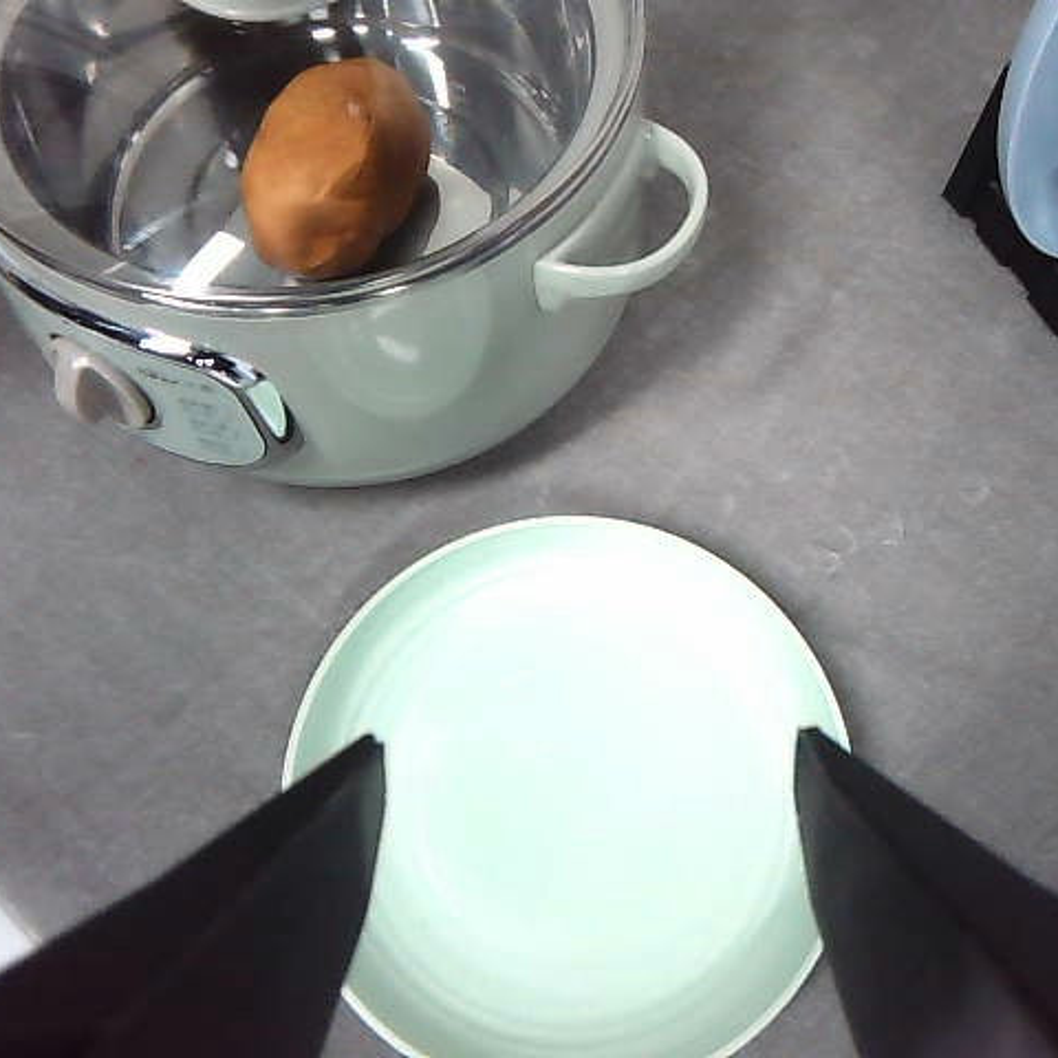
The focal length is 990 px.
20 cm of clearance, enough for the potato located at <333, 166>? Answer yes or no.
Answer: yes
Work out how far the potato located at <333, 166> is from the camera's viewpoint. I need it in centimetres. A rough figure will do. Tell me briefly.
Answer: 36 cm from the camera.
